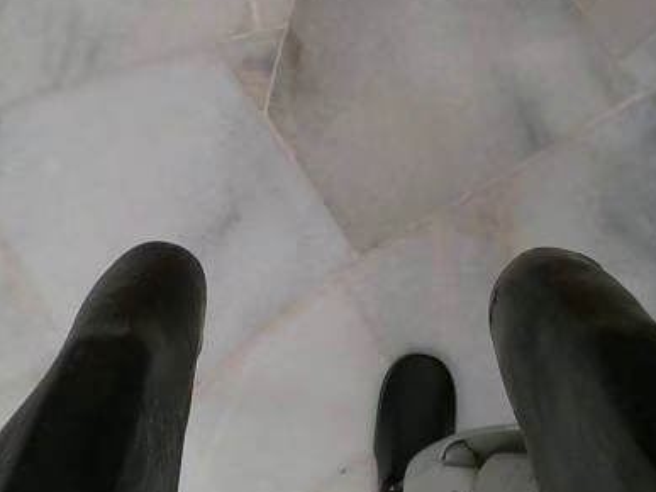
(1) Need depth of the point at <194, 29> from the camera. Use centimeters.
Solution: 68.0cm
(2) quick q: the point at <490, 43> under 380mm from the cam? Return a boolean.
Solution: false
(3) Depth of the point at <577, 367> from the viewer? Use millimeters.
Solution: 78mm
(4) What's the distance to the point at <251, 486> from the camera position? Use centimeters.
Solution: 62.6cm
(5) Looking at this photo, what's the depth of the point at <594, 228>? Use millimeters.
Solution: 645mm
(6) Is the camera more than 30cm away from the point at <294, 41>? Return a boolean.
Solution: true
